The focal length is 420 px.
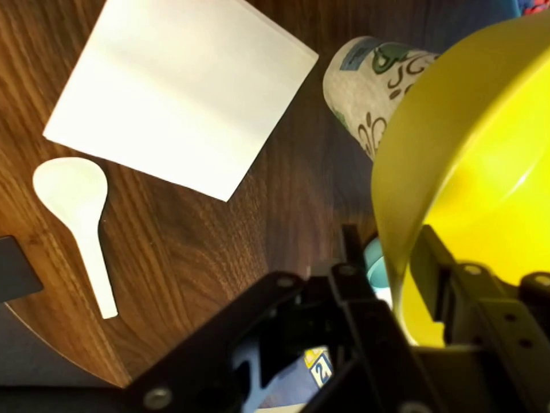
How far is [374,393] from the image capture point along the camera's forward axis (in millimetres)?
71

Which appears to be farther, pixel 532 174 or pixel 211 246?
pixel 211 246

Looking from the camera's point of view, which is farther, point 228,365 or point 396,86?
point 396,86

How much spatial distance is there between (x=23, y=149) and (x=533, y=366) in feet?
0.860

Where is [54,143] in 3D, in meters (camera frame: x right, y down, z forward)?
(-0.125, -0.036, 0.251)

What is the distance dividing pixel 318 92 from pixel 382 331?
23.2 cm

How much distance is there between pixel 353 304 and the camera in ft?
0.329

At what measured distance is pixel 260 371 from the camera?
0.106m

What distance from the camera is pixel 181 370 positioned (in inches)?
3.46

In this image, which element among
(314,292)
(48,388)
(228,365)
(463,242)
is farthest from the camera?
(48,388)

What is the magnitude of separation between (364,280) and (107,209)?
0.216 meters

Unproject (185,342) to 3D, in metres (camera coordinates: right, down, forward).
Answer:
(-0.020, 0.031, 0.097)

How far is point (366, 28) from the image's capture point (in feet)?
0.920

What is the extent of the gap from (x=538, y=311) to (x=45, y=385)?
1.424m

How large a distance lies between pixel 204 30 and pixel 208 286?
207mm

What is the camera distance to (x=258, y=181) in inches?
12.60

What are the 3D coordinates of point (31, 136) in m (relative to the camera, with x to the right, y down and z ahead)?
(-0.134, -0.038, 0.245)

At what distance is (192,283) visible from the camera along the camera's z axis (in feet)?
1.161

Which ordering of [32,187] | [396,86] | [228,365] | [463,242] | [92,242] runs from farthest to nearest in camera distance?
[92,242], [32,187], [463,242], [396,86], [228,365]

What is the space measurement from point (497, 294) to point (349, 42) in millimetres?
218

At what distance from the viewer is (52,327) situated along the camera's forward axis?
326 millimetres

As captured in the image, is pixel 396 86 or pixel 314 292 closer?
pixel 314 292

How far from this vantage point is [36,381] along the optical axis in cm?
122.4
